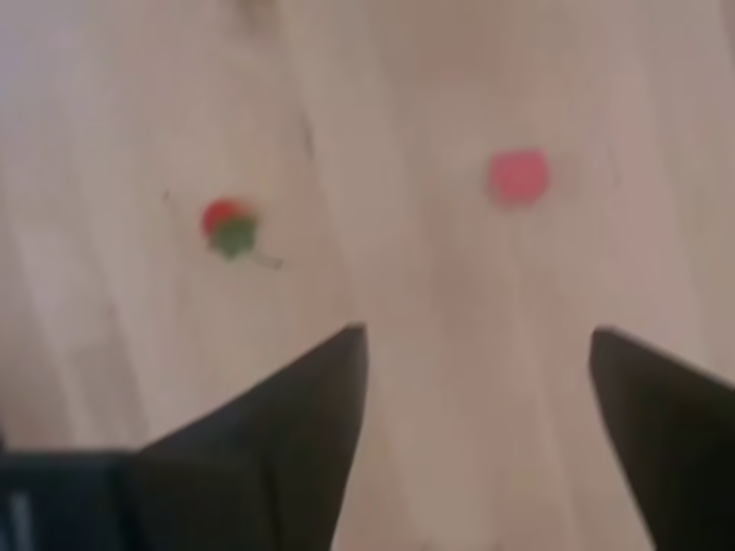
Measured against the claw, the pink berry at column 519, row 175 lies right.
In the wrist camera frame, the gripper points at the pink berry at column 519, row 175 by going up.
